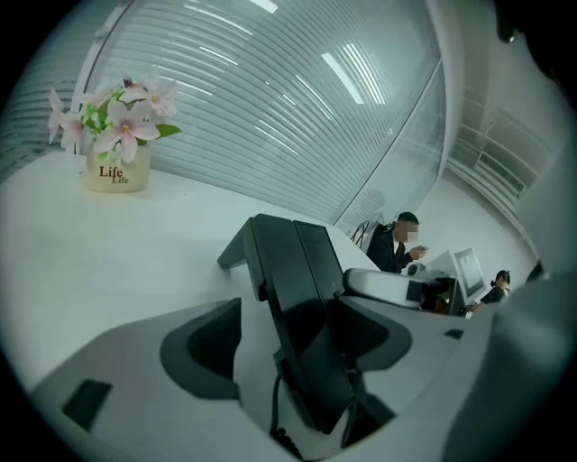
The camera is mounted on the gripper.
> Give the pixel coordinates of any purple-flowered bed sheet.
Not visible
> 100in — is the seated person at (394, 245) closer than that to the camera? Return a boolean.
True
> I'm checking: point (331, 222) further than 10in from the camera? Return a boolean.
True
> What's the depth to point (201, 188), in inches? Digits only.
11.4
